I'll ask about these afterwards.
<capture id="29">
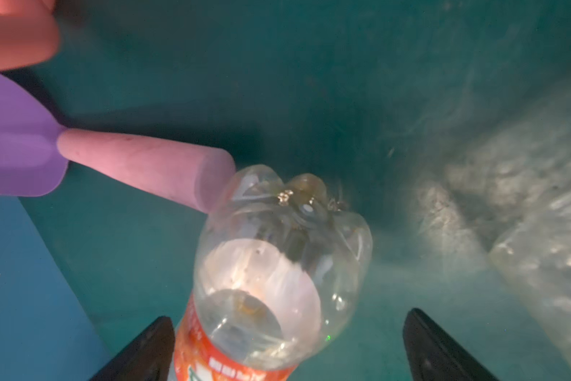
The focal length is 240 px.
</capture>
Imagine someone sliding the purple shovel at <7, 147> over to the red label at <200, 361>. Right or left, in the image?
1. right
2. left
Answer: 1
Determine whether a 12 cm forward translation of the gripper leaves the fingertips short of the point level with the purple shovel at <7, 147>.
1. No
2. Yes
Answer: 1
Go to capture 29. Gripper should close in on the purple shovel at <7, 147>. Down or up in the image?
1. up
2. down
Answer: 1
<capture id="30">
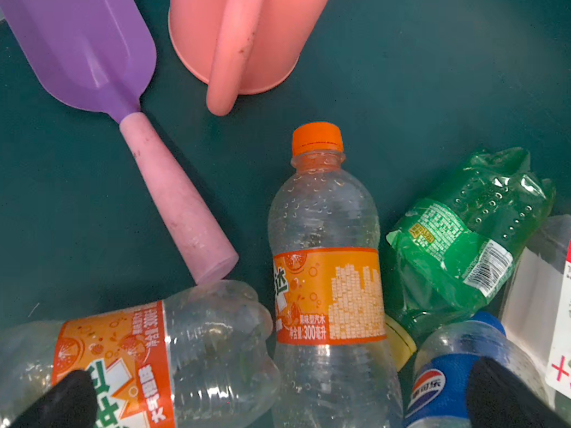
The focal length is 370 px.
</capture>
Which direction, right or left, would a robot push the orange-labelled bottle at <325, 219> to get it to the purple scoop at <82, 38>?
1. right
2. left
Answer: 2
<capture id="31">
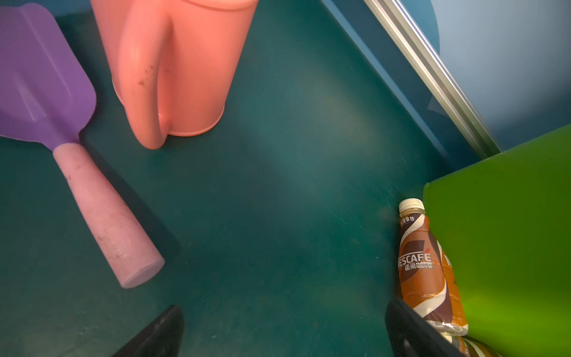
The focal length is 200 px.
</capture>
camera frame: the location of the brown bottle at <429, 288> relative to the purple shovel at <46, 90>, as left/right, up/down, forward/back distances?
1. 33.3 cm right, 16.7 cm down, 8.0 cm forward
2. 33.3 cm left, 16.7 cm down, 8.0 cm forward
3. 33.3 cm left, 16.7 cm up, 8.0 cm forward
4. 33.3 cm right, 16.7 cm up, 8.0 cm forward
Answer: 1
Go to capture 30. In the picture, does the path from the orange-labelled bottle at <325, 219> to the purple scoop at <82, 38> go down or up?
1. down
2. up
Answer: 2
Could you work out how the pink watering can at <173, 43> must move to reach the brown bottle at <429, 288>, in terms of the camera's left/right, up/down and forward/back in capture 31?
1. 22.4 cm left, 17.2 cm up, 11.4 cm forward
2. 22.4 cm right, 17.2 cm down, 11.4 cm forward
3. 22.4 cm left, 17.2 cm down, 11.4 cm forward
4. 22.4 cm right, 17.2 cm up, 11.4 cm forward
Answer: 2
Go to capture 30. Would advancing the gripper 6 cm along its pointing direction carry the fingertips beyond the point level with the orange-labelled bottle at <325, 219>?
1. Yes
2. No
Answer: 2
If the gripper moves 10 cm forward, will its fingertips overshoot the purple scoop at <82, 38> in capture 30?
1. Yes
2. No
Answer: 2
